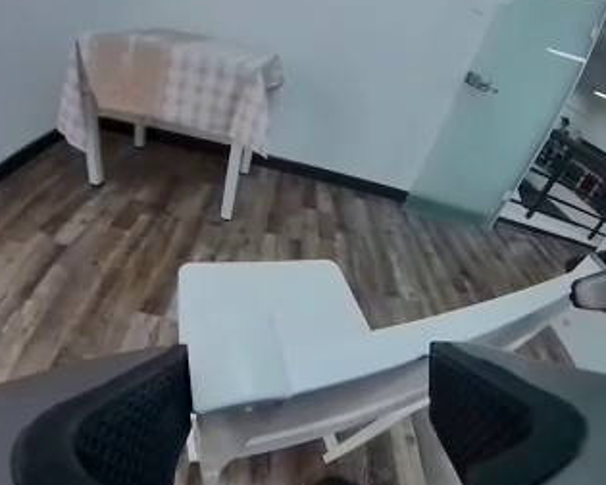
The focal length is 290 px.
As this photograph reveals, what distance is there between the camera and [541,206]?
8.865 feet

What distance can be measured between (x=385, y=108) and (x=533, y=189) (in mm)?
2221

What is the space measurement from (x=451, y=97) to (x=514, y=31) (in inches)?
23.30

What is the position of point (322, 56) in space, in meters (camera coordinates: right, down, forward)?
(0.103, -1.067, 1.468)

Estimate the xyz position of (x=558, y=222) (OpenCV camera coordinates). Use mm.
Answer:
(2979, -159, 2709)

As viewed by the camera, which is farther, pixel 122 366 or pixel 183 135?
pixel 183 135

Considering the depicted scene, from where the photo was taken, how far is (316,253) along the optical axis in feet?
4.71

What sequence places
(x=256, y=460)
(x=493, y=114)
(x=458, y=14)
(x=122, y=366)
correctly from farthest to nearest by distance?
(x=493, y=114), (x=458, y=14), (x=256, y=460), (x=122, y=366)

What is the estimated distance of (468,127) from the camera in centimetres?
162.5

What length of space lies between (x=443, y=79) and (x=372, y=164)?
0.73 meters

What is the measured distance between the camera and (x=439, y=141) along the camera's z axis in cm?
168.7

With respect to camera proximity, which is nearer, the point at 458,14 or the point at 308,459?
the point at 308,459

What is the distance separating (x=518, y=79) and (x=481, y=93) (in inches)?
11.78

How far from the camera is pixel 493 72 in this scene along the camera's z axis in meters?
1.40

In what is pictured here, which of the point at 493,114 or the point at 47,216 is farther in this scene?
the point at 493,114

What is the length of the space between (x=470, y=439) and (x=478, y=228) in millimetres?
2543

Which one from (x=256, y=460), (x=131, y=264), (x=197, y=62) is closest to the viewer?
(x=256, y=460)

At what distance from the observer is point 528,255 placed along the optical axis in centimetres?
208.2

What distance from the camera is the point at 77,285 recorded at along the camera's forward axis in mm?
928

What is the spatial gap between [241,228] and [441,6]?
169.4 centimetres

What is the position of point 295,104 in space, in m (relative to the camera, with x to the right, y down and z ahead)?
(-0.053, -0.843, 1.659)

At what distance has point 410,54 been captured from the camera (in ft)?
4.74

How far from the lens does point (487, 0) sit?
3.889 ft
